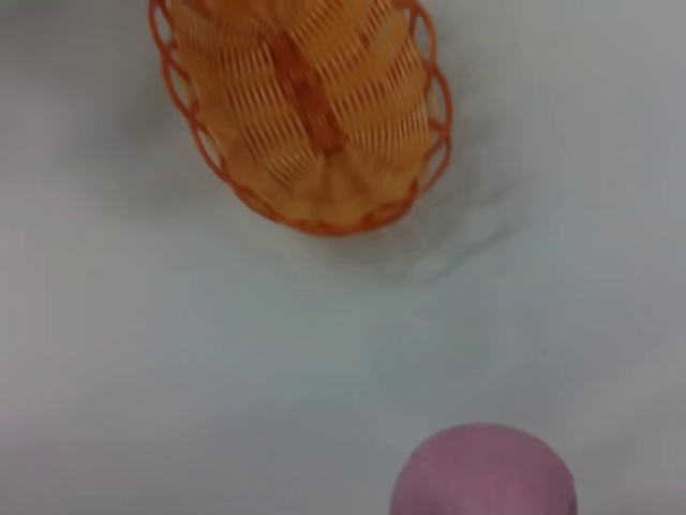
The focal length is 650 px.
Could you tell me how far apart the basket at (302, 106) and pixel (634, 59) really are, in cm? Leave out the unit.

18.0

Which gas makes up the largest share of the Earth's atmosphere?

Nitrogen makes up the largest share of the Earth's atmosphere.

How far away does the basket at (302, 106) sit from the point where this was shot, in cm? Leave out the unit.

32.4

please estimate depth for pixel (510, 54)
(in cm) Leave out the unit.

35.2

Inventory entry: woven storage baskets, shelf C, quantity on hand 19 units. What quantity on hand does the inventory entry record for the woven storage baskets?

19 units

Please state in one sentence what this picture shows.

The picture shows an oval woven basket with a reddish-orange looped rim on a pale surface, with a rounded pink object partly visible at the bottom edge.

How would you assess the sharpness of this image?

The image is rather soft and blurry.

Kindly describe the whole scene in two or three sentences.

An empty, tan woven basket with a reddish-orange rim and a darker central strip lies on a pale greyish surface and is cut off by the top edge of the frame. A smooth, rounded pink object enters the view from the bottom edge, to the right of centre. The surface between them is bare, apart from soft shadows near the basket.

